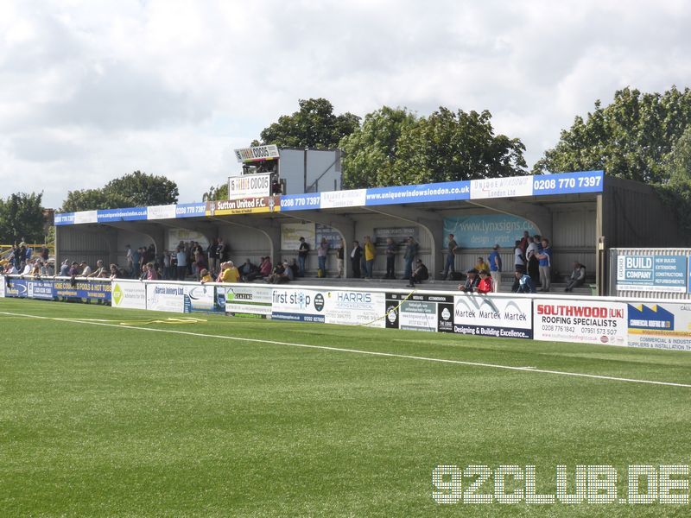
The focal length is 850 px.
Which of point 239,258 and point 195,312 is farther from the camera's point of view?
point 239,258

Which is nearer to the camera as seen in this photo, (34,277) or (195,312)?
(195,312)

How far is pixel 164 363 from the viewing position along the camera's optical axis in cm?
1311

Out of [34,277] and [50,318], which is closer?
[50,318]

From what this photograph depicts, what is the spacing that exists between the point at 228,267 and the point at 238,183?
12.0m

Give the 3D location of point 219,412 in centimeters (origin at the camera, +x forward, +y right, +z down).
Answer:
(877, -130, 158)

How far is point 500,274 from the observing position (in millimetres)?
30594

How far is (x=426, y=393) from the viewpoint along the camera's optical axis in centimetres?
1023

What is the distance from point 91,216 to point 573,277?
29.6m

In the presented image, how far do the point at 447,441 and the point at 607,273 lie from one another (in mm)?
18343

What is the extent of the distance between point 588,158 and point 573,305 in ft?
123

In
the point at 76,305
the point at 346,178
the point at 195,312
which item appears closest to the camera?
the point at 195,312

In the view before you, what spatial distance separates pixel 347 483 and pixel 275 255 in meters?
35.4

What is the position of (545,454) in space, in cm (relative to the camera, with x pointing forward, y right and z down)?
(696, 164, 160)

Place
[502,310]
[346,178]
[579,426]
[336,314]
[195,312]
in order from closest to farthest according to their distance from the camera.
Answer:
1. [579,426]
2. [502,310]
3. [336,314]
4. [195,312]
5. [346,178]

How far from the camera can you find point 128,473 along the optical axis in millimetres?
6223

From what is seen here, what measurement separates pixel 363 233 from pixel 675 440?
3000 centimetres

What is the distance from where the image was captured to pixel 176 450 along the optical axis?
6.96 m

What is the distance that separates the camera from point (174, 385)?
35.1 ft

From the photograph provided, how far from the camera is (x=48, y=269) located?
150 ft

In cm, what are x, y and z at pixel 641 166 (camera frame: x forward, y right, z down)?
(5106, 1779, -559)

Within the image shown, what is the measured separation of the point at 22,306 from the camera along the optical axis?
32.5 meters

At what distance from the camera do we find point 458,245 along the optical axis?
3322 cm
